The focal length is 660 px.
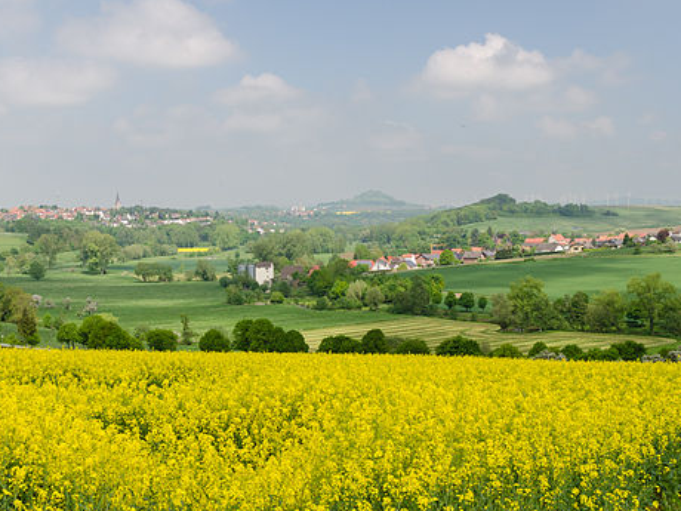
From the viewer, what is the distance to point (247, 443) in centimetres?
1476

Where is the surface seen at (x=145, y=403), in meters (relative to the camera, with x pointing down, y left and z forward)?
(3.81, 5.02, 16.79)

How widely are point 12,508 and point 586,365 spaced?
20255mm

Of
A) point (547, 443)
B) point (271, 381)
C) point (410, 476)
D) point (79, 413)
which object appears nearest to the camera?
point (410, 476)

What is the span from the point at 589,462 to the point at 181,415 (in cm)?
920

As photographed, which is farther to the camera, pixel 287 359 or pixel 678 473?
pixel 287 359

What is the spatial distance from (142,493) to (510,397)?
10146 mm

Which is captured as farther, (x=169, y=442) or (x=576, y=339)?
(x=576, y=339)

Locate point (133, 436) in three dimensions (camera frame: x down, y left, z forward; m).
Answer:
(4.01, 4.59, 14.49)

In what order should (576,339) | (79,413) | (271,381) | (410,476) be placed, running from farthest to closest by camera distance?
(576,339), (271,381), (79,413), (410,476)

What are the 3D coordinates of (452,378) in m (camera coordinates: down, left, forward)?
(3.83, -3.43, 20.93)

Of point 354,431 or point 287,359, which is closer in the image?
point 354,431

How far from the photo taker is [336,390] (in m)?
18.8

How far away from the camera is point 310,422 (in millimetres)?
16238

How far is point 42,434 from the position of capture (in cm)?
1156

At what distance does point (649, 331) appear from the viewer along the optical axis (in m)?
74.5

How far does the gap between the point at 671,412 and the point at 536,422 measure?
12.4ft

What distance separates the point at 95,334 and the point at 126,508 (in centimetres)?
4699

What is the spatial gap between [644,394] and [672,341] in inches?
2296

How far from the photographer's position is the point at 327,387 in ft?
62.0

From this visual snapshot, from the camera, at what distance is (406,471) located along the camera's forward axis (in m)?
11.2

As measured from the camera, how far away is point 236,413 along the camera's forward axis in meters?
16.6

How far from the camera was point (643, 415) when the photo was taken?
14800 mm
